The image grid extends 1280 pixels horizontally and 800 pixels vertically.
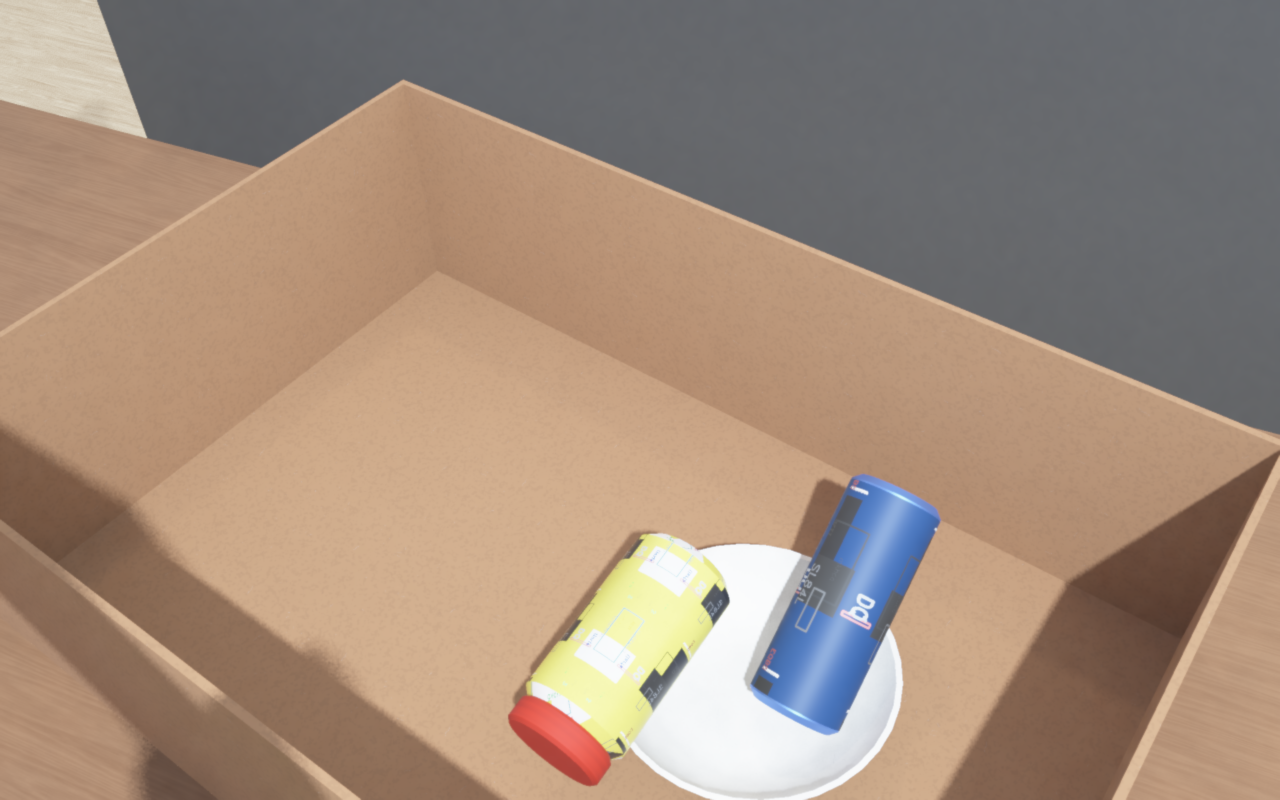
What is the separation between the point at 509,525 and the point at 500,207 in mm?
232

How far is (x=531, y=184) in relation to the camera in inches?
32.32

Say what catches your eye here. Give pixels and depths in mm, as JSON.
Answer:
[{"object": "jar", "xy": [620, 657], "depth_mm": 594}]

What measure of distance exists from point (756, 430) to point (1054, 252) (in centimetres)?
43.1

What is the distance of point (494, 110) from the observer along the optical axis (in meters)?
1.26

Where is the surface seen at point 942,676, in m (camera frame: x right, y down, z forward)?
(0.173, 0.158, 0.694)

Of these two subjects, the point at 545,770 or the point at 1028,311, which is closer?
the point at 545,770

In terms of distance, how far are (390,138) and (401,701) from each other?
1.291ft

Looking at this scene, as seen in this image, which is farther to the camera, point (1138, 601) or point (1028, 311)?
point (1028, 311)

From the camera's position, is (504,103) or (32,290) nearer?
(32,290)

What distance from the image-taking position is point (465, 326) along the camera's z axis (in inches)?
35.93

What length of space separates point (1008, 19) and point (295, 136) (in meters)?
0.82

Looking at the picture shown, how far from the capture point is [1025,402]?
671 mm

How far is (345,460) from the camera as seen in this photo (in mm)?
820

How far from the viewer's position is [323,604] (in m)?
0.74

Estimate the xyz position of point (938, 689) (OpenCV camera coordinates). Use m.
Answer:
(0.170, 0.165, 0.688)

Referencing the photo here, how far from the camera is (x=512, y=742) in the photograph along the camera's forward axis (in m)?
0.67

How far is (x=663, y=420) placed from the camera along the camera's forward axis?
84.0 centimetres
